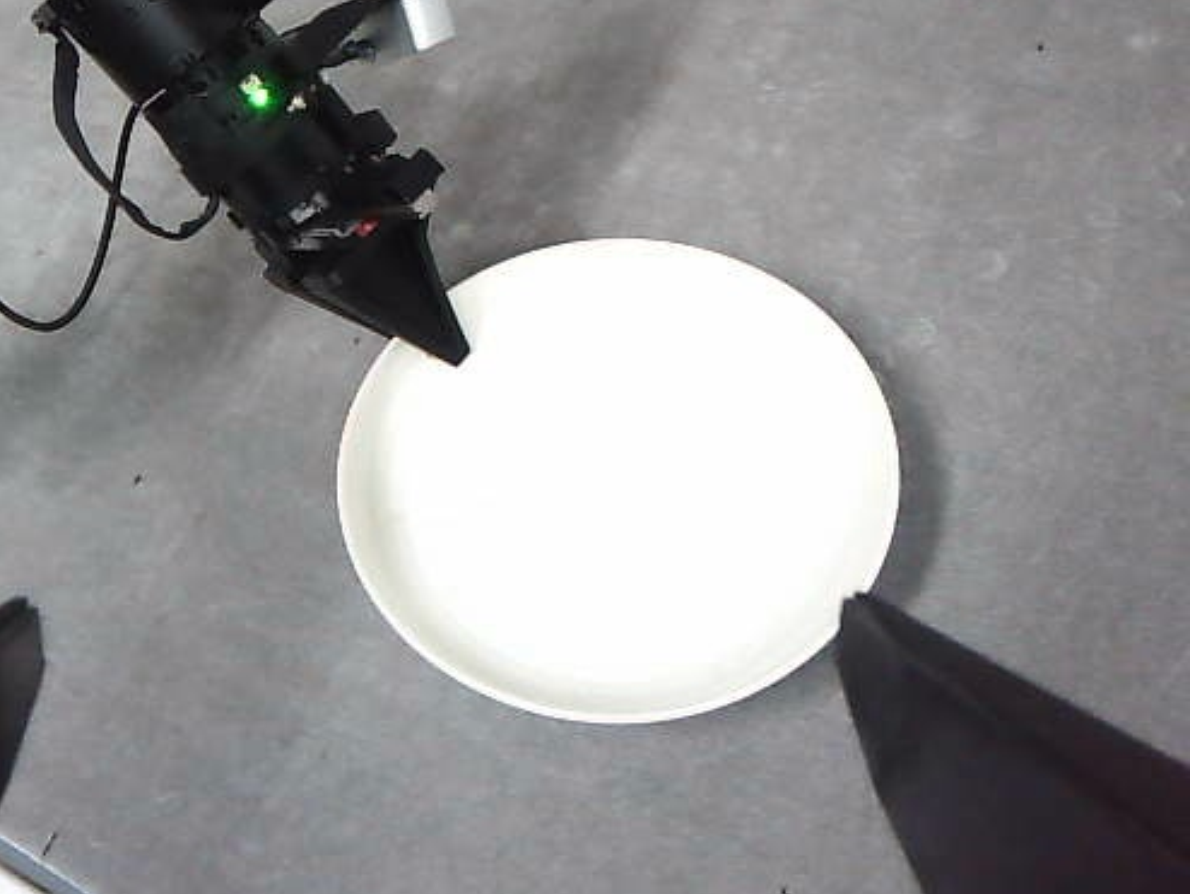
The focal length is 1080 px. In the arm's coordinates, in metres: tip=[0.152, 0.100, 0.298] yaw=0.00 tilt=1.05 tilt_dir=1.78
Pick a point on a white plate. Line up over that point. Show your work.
White plate: at (615, 519)
Spot straight below the gripper: below the picture
Error right in the picture ≈ -0.019 m
Error up in the picture ≈ 0.159 m
Picture right, in the arm's axes = (cos(yaw), sin(yaw)) = (cos(0.00), sin(0.00)) = (1.000, 0.000)
Picture up, in the arm's axes = (-sin(yaw), cos(yaw)) = (0.000, 1.000)
Move = error right · picture right + error up · picture up = -0.019 · (1.000, 0.000) + 0.159 · (0.000, 1.000) = (-0.019, 0.159) m
Target = tip + move = (0.152, 0.100) + (-0.019, 0.159) = (0.133, 0.259) m
Distance to move = √((-0.019)² + 0.159²) = 0.160 m
Already lined up (within 0.02 m)? 0.160 ≥ 0.02, so no
